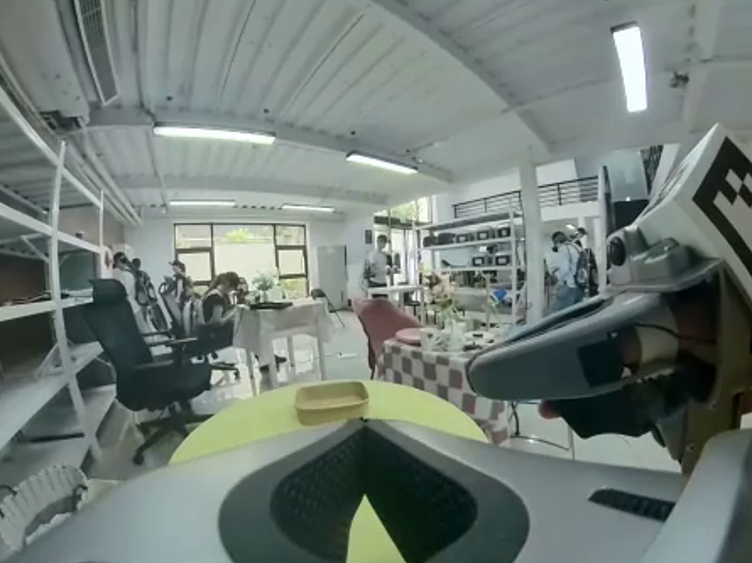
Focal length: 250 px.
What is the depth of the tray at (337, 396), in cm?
60.9
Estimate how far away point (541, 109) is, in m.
2.29
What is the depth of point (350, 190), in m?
5.34
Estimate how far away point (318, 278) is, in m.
5.41
